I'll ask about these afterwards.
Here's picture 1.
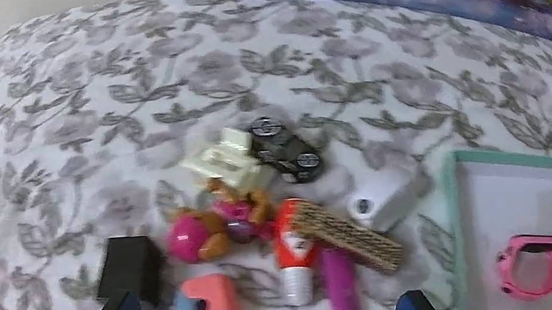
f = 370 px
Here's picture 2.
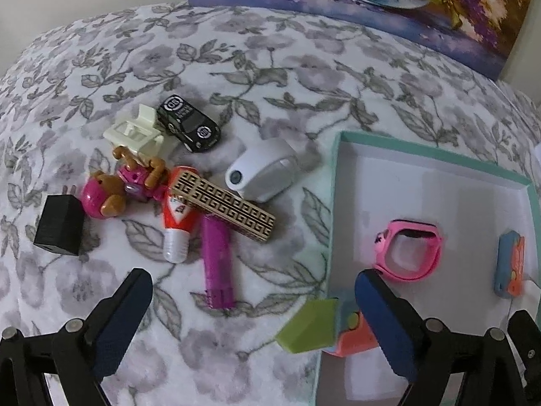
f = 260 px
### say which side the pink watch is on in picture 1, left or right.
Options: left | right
right

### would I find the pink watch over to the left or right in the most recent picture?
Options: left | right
right

